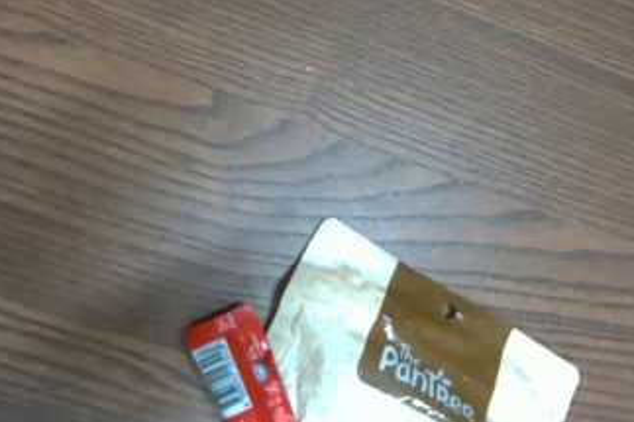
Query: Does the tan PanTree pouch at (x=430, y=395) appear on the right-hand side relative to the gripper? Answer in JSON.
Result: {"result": true}
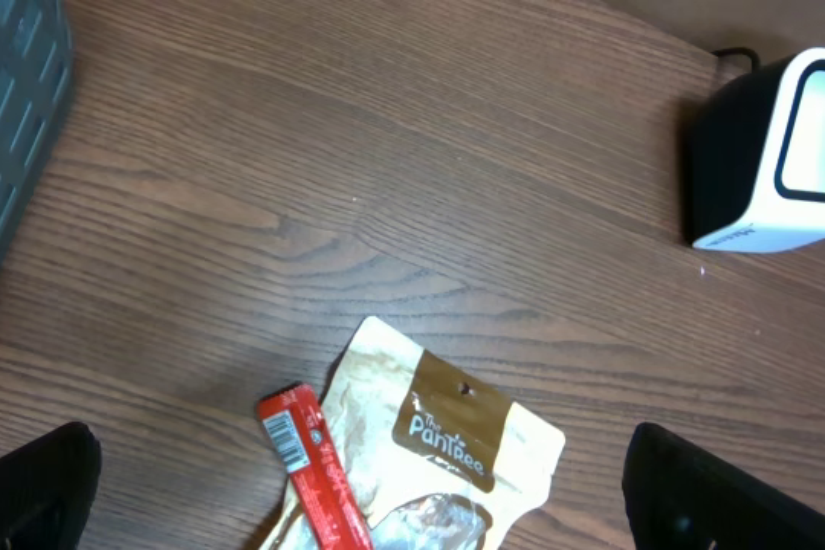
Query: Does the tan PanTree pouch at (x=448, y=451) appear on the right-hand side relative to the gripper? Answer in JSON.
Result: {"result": true}
